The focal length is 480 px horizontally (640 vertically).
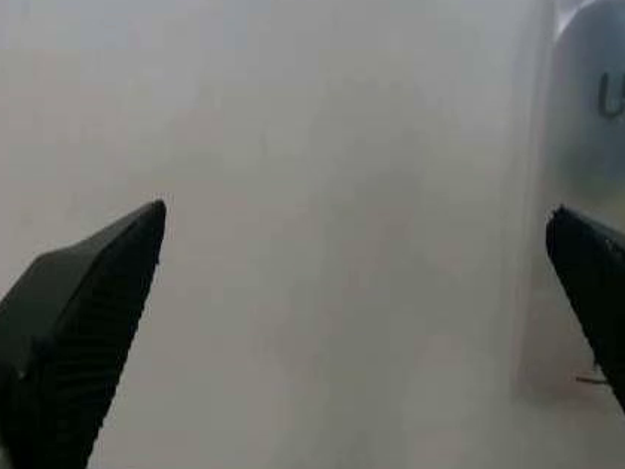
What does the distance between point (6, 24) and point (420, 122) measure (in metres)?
0.398

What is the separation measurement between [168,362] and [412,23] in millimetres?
383

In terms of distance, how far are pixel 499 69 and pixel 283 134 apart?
0.668ft

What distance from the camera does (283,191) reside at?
485 millimetres

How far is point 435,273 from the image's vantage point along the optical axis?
501 mm

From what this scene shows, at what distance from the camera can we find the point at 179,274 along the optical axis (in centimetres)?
52.4

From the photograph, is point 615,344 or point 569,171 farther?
point 569,171

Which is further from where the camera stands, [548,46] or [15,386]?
[548,46]

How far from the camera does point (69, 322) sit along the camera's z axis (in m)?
0.085

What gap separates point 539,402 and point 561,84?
275 mm

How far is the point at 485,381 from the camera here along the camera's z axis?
53.7 cm

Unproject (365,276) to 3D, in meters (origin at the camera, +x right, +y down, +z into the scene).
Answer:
(0.056, 0.033, 0.508)

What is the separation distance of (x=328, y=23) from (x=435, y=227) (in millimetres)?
183

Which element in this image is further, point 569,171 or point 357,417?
point 357,417

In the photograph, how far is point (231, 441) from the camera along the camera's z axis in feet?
1.943

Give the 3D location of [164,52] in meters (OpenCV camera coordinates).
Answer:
(-0.138, -0.128, 0.450)

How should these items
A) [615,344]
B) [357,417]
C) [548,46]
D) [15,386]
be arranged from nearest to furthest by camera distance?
[15,386] < [615,344] < [548,46] < [357,417]

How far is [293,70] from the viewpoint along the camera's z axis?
0.447 meters

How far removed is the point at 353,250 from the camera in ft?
1.640

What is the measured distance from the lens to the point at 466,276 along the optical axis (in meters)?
0.500

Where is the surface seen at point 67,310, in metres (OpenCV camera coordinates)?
(-0.044, 0.010, 0.086)

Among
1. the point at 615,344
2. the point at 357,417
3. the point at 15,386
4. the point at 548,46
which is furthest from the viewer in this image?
the point at 357,417

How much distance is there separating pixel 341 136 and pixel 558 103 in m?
0.194
